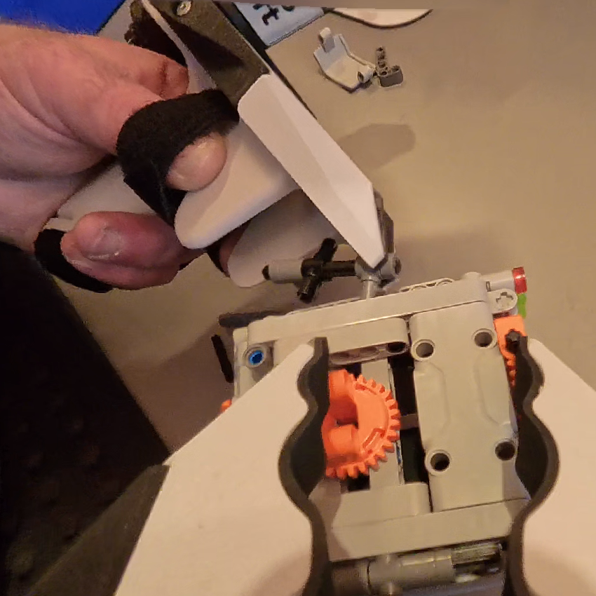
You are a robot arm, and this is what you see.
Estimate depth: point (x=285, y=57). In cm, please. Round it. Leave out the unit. 45
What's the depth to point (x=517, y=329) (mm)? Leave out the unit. 141
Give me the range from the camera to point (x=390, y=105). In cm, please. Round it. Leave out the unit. 38
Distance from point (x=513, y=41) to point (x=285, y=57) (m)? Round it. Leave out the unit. 0.16
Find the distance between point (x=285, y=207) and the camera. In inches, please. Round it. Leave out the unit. 9
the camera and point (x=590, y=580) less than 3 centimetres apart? No
